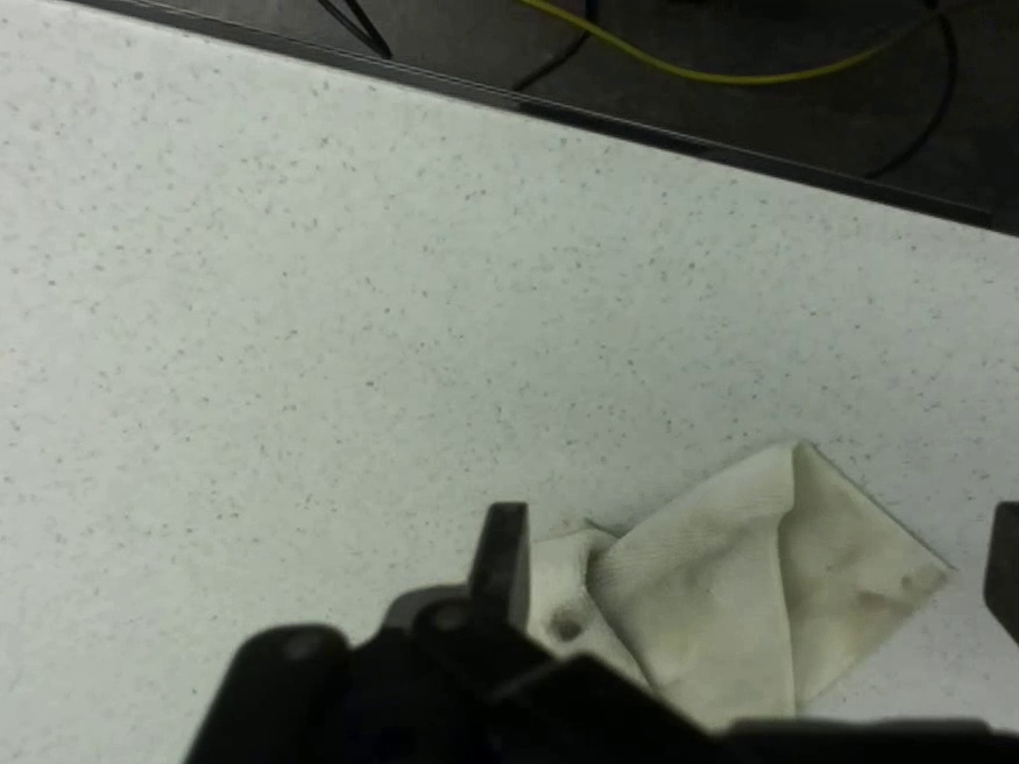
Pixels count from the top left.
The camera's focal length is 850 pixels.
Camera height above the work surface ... 0.32 m.
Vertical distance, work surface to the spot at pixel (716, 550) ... 0.02 m.
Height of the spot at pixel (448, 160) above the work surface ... 0.00 m.
